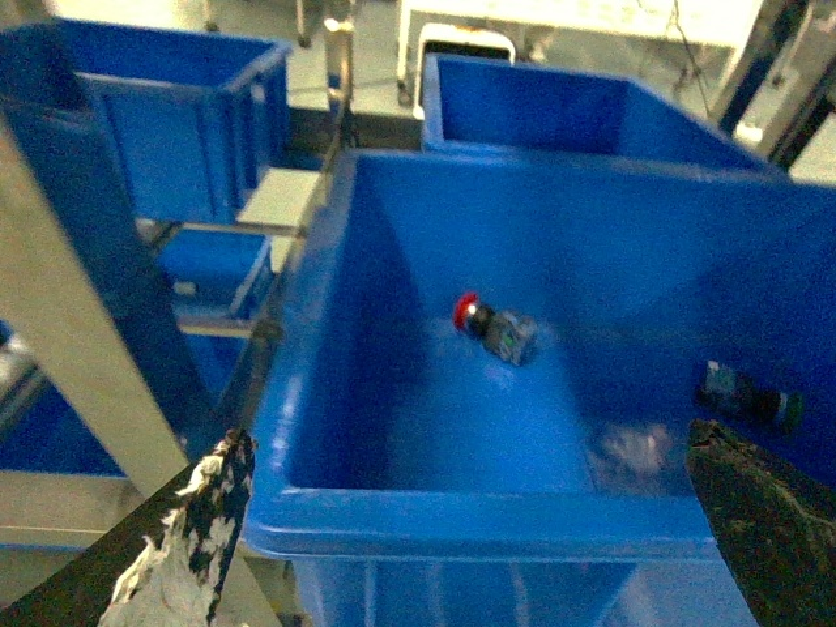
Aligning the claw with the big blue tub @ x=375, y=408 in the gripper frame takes 5.2 cm to the left and 20.8 cm down.
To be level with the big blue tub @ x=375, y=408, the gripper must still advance 26.3 cm.
